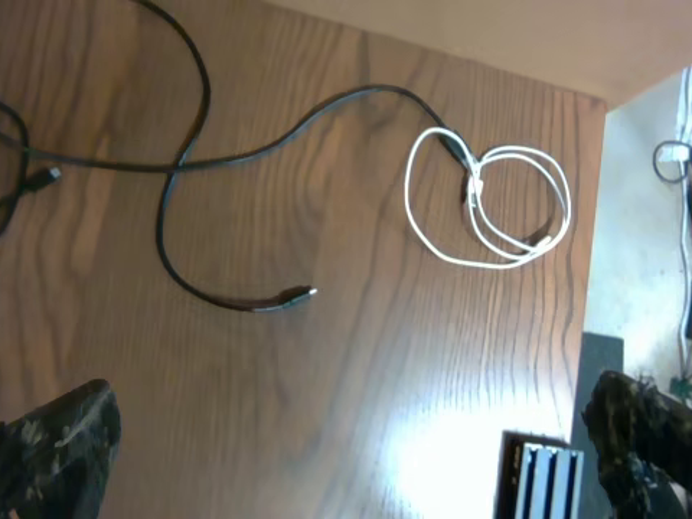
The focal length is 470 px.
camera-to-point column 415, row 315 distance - 423 mm
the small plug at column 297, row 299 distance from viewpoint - 401 mm
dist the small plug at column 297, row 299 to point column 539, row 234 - 243 mm
